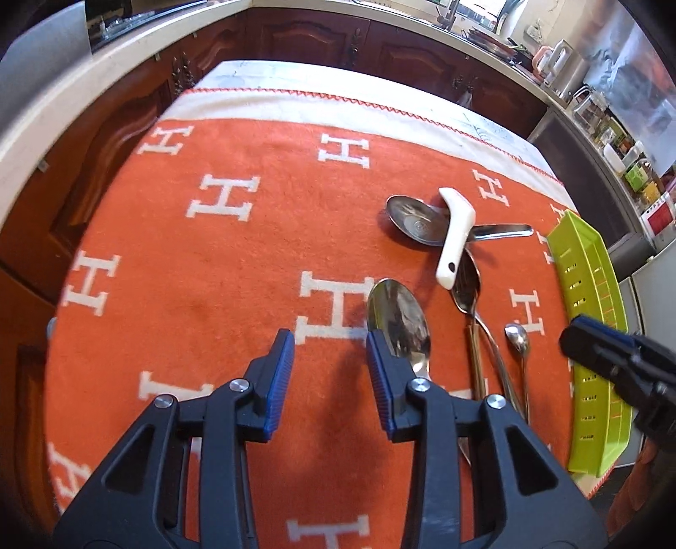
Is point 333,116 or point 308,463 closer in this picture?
point 308,463

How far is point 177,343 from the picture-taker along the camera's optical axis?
12.3 cm

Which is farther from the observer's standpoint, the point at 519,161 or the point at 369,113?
the point at 519,161

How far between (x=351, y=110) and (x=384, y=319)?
246 millimetres

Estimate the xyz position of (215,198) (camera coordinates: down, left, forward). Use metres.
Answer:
(-0.048, 0.084, 0.171)

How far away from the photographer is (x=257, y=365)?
0.295ft

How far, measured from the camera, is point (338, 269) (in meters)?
0.164

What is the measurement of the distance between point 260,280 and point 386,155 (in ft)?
0.552

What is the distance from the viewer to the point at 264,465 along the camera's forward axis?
10.3 cm

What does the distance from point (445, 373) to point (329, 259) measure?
4.16 inches

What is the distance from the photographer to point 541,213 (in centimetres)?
26.1

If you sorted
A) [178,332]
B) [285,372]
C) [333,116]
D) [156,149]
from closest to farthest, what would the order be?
[285,372] → [178,332] → [156,149] → [333,116]

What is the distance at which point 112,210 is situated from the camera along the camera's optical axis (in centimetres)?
14.9

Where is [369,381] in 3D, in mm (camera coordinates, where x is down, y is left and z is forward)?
(65, -22, 135)

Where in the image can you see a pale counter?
[106,68]

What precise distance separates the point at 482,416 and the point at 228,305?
13.4 cm

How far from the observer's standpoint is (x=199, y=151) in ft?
0.627

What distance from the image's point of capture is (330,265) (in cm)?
16.4
